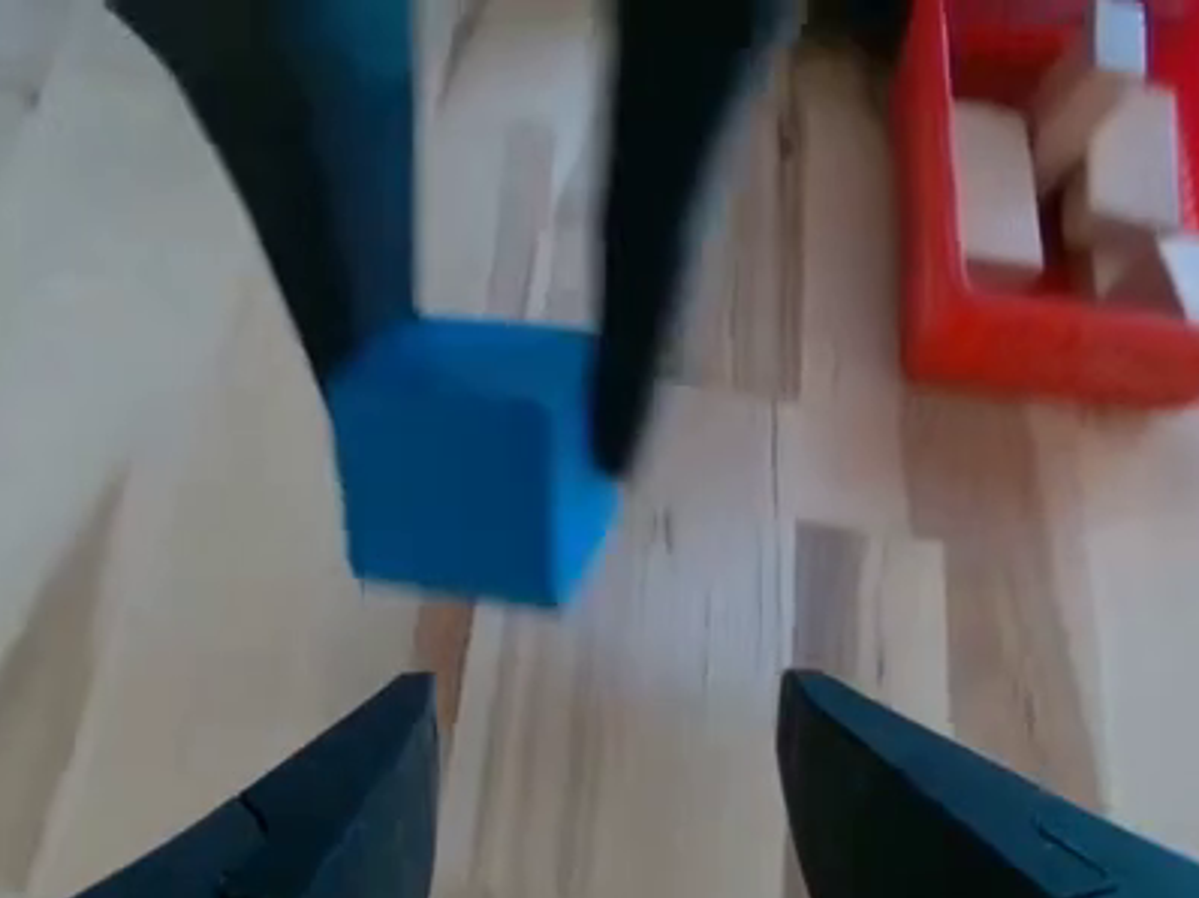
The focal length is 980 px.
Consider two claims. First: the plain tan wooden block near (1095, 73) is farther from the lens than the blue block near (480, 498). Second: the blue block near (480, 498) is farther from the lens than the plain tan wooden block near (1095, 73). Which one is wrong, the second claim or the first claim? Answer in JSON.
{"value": "the second claim"}
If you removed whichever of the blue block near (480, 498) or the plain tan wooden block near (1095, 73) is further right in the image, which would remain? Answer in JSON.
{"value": "the blue block"}
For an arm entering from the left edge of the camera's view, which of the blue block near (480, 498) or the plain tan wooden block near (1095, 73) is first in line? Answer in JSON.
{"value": "the blue block"}
